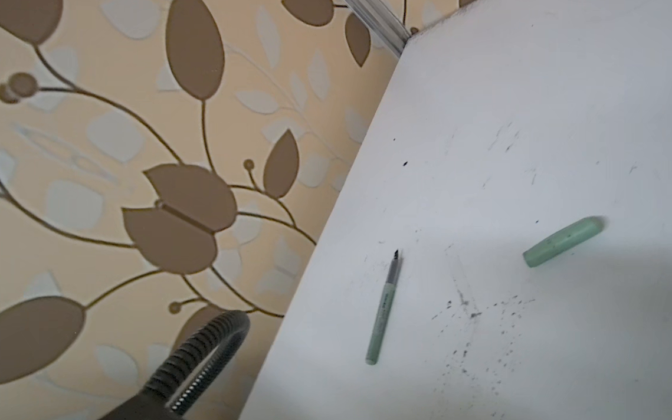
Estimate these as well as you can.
Please compute the straight-line distance between point (311, 157) and point (125, 16).
A) 31.2 centimeters B) 21.1 centimeters
A
Is point (311, 157) nearer than 40 centimeters to the camera or not?
A) No B) Yes
A
Distance of point (575, 81) from camera < 16 centimeters?
A) No B) Yes
A
